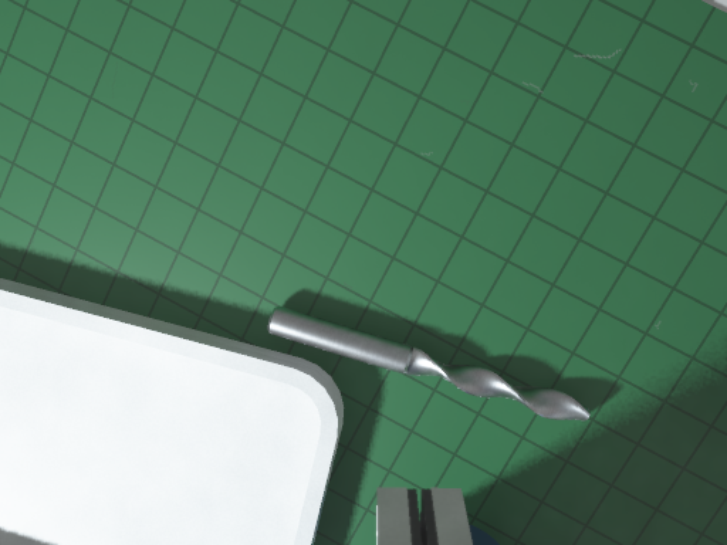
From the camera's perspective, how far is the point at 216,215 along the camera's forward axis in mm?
218

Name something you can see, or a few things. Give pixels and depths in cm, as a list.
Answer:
- tray (154, 430): 22.8 cm

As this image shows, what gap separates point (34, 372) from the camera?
0.755ft

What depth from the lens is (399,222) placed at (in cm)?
21.1

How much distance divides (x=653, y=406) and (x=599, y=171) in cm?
7.8

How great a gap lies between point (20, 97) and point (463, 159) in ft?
0.495

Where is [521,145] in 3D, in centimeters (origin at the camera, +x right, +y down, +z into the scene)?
(5.0, -4.0, 20.3)

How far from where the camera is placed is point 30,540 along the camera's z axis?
0.239m

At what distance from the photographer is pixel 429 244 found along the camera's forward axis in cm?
21.1

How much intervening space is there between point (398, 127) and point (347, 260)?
46mm

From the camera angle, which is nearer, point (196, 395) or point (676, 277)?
point (676, 277)

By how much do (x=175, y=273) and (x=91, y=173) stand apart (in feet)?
0.145

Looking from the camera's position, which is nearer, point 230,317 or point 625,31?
point 625,31

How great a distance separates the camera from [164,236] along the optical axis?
0.726 ft

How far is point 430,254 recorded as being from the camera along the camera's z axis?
0.693ft

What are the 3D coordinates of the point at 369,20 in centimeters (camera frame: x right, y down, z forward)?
(0.2, -7.9, 20.4)

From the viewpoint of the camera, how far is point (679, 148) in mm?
198
